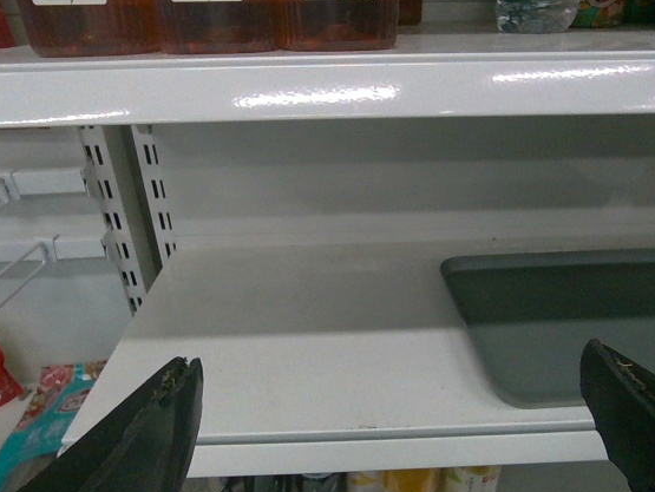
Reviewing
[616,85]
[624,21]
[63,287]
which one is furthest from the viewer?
[63,287]

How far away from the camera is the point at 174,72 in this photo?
0.883 feet

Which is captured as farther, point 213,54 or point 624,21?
point 624,21

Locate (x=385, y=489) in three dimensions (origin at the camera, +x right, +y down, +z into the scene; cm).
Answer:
(6.9, 29.2, 55.8)

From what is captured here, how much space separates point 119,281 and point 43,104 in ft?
1.571

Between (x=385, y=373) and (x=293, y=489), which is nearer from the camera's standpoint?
(x=385, y=373)

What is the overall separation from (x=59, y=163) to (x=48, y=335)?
0.282 meters

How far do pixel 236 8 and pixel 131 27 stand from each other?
69 mm

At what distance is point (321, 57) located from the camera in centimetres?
27.3

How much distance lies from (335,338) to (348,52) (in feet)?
1.064

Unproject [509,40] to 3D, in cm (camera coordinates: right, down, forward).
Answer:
(13.1, -14.8, 34.1)

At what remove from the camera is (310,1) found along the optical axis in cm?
28.8

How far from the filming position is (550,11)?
1.255 ft

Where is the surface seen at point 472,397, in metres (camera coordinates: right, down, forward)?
(0.135, 0.141, 0.435)

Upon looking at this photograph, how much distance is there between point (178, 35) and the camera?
294 millimetres

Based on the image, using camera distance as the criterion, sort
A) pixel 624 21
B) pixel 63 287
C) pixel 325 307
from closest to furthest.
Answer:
pixel 624 21, pixel 325 307, pixel 63 287

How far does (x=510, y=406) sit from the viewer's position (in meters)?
0.422

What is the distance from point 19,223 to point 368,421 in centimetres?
53.6

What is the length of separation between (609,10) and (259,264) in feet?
1.617

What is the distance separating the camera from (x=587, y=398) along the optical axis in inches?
3.86

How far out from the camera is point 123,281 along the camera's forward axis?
2.339ft

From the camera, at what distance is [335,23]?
29.3 centimetres
